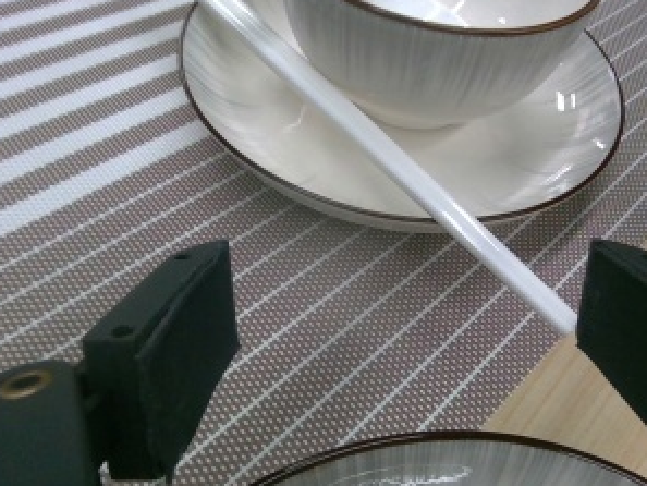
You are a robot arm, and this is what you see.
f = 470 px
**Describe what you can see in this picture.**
A white stick leans across a brown-rimmed saucer holding a bowl on a striped woven mat, with part of another dark-rimmed dish at the bottom and black gripper fingers on either side.

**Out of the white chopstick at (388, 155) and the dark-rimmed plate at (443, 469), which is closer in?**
the dark-rimmed plate

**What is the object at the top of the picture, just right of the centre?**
It is a whitish bowl with a brown rim.

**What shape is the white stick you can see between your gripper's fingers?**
Long, thin and straight

